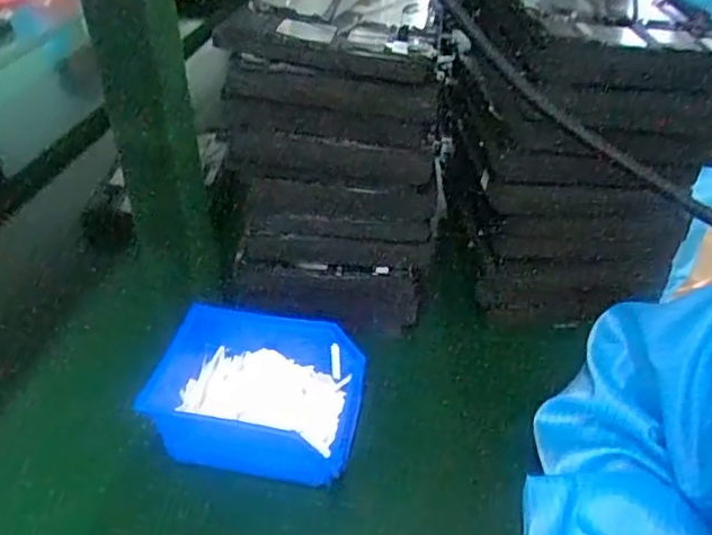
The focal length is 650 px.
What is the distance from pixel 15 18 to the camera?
1407 mm

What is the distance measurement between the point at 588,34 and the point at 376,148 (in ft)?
0.544

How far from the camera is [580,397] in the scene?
0.431m

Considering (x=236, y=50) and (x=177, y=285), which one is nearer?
(x=236, y=50)

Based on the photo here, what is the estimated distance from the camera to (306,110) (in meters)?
0.473

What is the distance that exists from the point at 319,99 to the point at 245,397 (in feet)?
0.766

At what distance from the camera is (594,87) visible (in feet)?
1.469

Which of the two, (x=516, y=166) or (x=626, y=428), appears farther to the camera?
(x=516, y=166)

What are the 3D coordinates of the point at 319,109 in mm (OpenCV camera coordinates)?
(-27, -116, 473)

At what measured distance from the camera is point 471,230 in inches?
21.25

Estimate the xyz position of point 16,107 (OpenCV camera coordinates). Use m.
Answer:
(-0.719, -0.339, 1.349)

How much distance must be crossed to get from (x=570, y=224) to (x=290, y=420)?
0.905ft

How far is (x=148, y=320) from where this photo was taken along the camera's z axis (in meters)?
0.544

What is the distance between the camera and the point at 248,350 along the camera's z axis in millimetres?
517

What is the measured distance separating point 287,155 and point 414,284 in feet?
0.519

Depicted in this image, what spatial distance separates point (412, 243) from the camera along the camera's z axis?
54.6 centimetres

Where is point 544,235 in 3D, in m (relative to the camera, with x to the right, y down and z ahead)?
(0.157, -0.026, 0.541)

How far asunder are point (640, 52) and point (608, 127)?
2.19 inches

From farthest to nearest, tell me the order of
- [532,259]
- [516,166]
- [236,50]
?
[532,259] > [516,166] > [236,50]

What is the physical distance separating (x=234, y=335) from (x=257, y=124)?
0.165 metres

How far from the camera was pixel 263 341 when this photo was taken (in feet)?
1.684

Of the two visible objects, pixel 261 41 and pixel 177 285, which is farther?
pixel 177 285

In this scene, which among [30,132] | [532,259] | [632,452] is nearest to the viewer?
[632,452]
